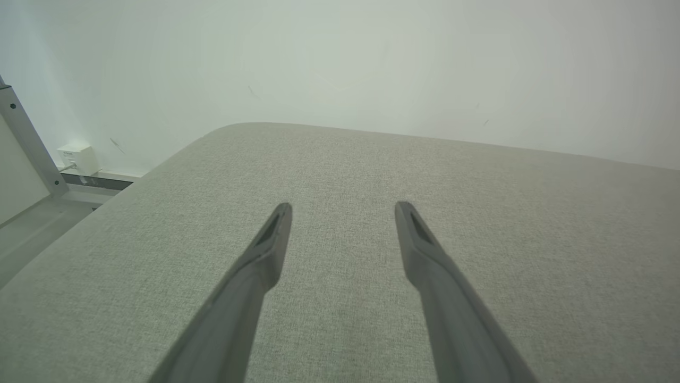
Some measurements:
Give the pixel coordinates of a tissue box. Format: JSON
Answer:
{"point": null}
